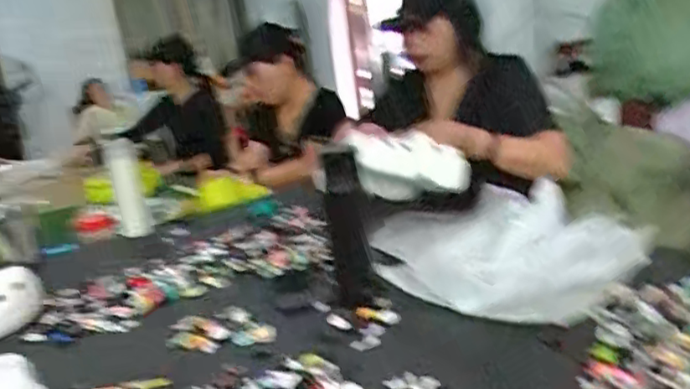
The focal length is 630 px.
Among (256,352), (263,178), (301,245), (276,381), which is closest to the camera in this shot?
(276,381)

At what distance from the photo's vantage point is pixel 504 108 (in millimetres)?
1546

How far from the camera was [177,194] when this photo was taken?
218.2cm

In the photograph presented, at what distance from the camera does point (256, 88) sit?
233.6cm

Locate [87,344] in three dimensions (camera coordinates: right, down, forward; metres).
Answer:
(-0.384, 0.223, 0.939)

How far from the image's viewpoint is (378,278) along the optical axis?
3.144 feet

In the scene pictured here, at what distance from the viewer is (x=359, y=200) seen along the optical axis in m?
1.35

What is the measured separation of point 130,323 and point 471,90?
0.92 m

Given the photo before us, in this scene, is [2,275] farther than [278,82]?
No

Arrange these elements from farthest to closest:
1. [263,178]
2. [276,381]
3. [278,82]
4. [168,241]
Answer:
[278,82] → [263,178] → [168,241] → [276,381]

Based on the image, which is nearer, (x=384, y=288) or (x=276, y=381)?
(x=276, y=381)

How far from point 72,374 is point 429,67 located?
3.444 feet

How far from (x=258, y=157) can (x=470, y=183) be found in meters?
1.11

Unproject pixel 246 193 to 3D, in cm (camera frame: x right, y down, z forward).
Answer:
(-30.7, -0.4, 196.4)

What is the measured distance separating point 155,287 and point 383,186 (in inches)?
19.77

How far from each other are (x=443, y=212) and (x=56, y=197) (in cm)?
180.9

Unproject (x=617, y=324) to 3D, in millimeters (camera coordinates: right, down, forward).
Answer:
(335, 159, 773)

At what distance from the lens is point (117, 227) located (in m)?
1.80

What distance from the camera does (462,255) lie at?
1.00 m

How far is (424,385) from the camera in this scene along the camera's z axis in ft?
2.27

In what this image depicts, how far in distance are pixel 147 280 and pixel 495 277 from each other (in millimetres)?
615

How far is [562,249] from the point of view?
2.741 ft
